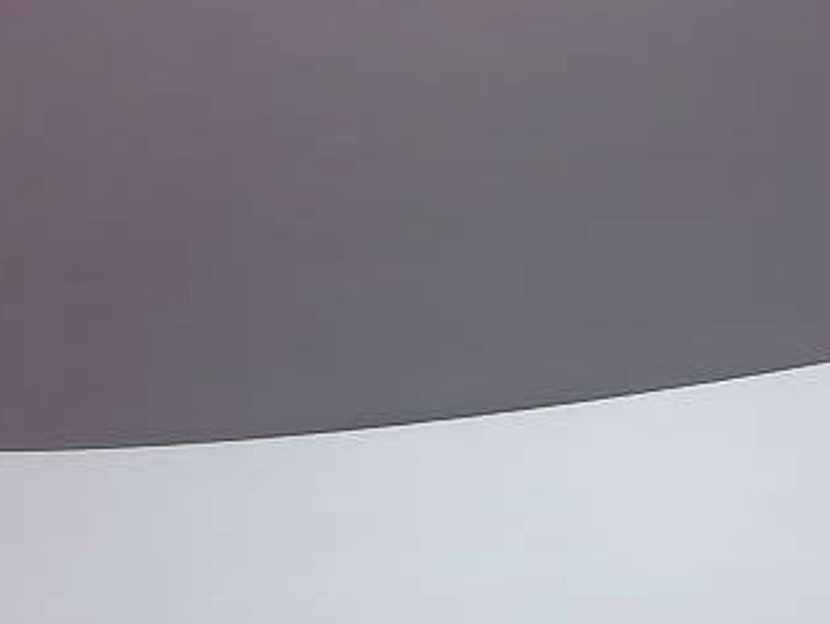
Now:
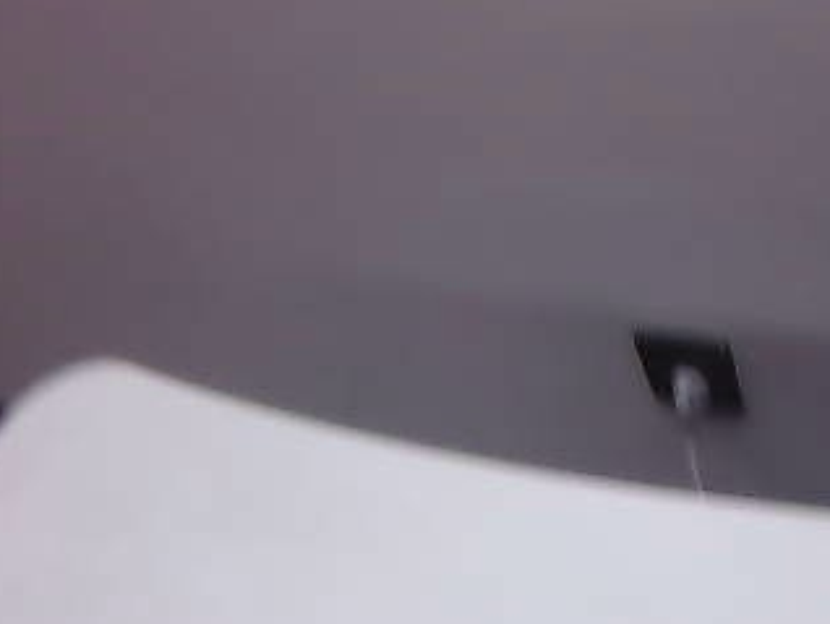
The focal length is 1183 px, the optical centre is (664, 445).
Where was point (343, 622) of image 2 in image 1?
[32, 607]
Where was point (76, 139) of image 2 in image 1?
out of view
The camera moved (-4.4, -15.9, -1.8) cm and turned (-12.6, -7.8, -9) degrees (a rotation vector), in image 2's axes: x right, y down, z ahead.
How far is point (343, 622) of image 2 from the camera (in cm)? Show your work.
In image 1: (32, 607)
Lens distortion: small
With the camera's turn undone = (32, 607) rotated by (12.6, 7.8, 9) degrees = (228, 261)
Shift in y = 261 − 622 = -361 px
Pixels from centre = 261 − 445 = -184 px
Depth = (focal length × move down − pixels from centre × move ahead) / shift = (1183 × (-15.9) − (-184) × (-1.8)) / (-361) = (-18809.7 − 331.2) / (-361) = -19140.9 / (-361) = 53.0 cm
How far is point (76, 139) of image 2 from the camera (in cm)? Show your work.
In image 1: out of view, so can't triangulate
Estimated depth ≈ 106.1 cm
